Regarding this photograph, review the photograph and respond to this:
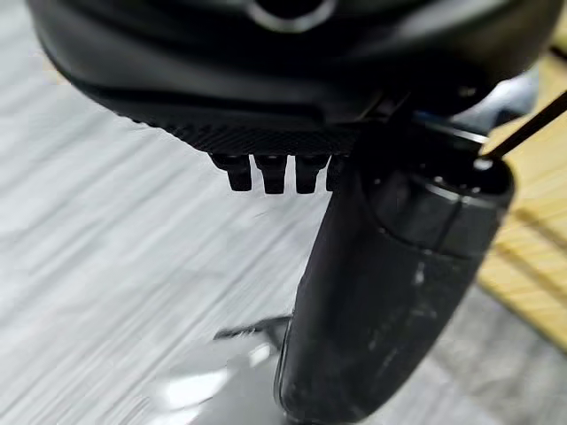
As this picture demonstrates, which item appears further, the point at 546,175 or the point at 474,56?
the point at 546,175

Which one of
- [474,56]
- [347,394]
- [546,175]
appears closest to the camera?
[474,56]

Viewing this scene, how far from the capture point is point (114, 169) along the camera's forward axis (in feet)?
2.211

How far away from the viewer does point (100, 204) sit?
641 mm

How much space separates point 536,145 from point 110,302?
75.1 centimetres

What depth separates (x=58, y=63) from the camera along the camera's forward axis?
0.161 ft

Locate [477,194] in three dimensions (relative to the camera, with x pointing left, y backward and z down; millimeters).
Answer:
(-30, -45, -5)

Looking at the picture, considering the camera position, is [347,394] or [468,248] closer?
[468,248]

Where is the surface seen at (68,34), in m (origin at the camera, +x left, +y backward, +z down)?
(0.037, -0.042, -0.031)

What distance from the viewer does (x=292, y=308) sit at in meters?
0.581

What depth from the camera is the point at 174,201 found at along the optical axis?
657mm

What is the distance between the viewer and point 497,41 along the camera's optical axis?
4.2cm

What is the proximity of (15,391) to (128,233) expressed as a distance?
1.155 feet

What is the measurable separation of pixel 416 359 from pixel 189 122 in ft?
0.253

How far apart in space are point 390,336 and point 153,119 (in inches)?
2.82

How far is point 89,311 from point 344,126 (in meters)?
0.686

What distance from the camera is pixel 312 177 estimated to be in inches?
6.02

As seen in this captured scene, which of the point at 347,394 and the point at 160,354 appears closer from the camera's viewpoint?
the point at 347,394

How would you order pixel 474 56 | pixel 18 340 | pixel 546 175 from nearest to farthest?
1. pixel 474 56
2. pixel 546 175
3. pixel 18 340

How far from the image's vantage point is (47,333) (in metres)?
0.529

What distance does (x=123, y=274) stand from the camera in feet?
1.920

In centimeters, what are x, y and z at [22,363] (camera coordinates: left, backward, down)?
(53.0, -50.6, 26.6)

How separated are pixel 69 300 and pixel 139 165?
342 millimetres
